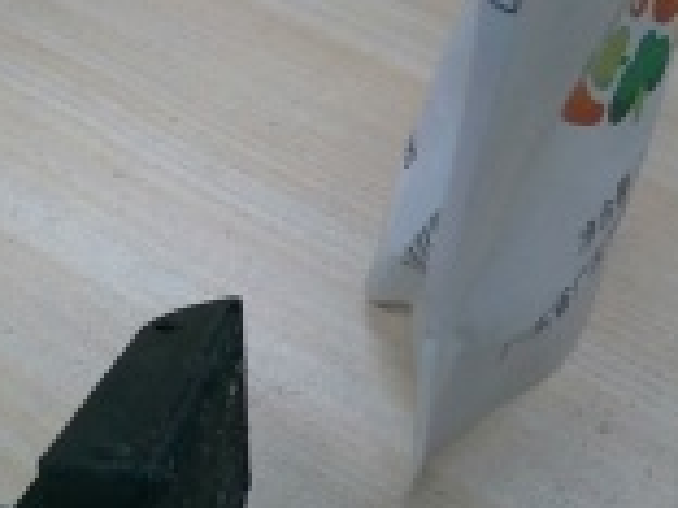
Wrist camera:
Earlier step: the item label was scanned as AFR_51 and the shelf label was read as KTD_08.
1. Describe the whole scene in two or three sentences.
A white packet with dark printing and a green, orange and red design stands upright on the right, partly cut off by the top of the frame. The surface under it is pale with a wood grain. A black gripper finger comes in from the lower left, and the image is somewhat blurry.
2. Let me check the distance from the spot at pixel (93, 466) to the pouch located at (562, 67). (in inches) Answer in JSON.
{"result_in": 2.5}
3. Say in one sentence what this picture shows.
A white printed packet stands on a pale wood-grain surface, with a dark gripper finger at the lower left.
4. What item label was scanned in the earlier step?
The item label was AFR_51.
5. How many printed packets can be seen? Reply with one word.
One
